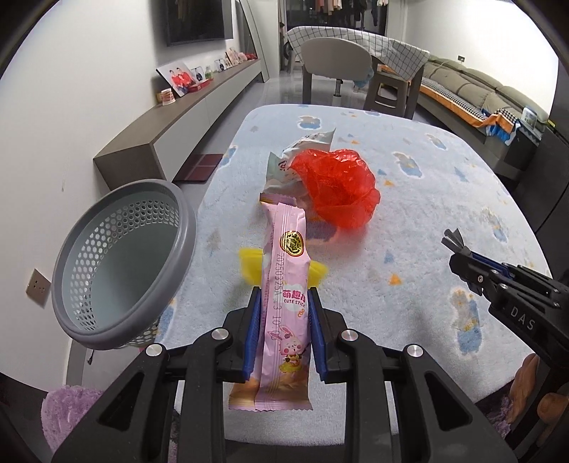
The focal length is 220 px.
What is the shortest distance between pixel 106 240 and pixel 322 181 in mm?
389

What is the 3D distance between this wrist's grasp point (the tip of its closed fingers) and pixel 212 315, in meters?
0.098

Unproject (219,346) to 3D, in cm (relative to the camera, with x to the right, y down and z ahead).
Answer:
(-2.4, 4.0, 7.1)

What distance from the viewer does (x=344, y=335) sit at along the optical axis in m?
0.078

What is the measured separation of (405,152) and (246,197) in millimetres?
343

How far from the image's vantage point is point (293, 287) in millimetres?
104

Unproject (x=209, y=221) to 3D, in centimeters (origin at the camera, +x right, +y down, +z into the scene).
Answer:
(-9.5, -2.1, 26.2)

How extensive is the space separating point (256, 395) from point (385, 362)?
59 mm

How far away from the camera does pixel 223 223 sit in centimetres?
26.0

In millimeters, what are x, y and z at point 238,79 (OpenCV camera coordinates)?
(-385, -1294, 1413)

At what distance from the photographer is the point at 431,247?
0.775 feet

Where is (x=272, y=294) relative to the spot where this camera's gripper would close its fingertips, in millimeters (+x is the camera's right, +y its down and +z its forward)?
(-6, -8, -28)

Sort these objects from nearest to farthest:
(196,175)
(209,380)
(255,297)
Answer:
1. (209,380)
2. (255,297)
3. (196,175)

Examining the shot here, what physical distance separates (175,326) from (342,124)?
0.507m

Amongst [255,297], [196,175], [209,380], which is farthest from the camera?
[196,175]

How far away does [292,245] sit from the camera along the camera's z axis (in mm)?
116

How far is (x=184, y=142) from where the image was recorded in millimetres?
793

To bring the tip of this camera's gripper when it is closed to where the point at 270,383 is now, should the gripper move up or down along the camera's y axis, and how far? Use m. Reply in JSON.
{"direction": "down", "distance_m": 0.032}

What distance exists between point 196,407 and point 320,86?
3.295 meters

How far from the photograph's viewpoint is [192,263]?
0.225 metres

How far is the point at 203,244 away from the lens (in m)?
0.241

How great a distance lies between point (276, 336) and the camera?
0.305ft

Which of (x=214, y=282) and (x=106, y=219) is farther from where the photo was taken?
(x=106, y=219)

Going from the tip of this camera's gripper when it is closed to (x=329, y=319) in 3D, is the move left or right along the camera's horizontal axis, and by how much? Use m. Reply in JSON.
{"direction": "right", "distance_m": 0.020}

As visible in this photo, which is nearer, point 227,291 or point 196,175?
point 227,291

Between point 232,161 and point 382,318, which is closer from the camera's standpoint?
point 382,318

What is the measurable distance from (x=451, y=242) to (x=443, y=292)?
0.253 ft
